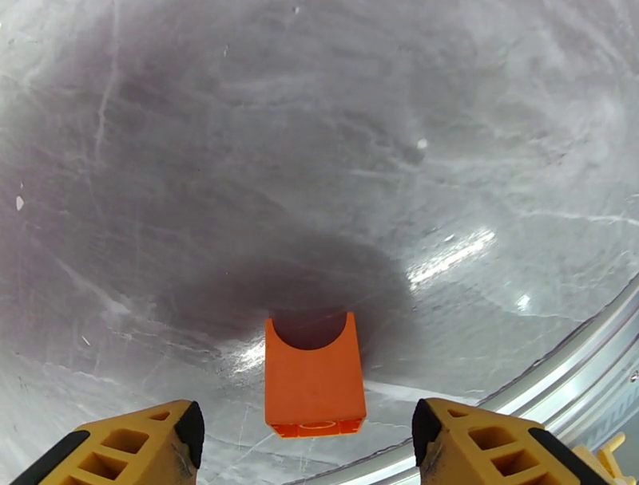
| camera depth of the metal rail @ (559,368) | 5.1 inches |
| camera depth of the lone orange lego @ (314,378) | 3.9 inches |
| point (208,334) camera range | 4.8 inches |
| depth of point (558,250) | 4.6 inches |
| the metal rail @ (559,368) / the lone orange lego @ (314,378) distance | 5.4 inches |
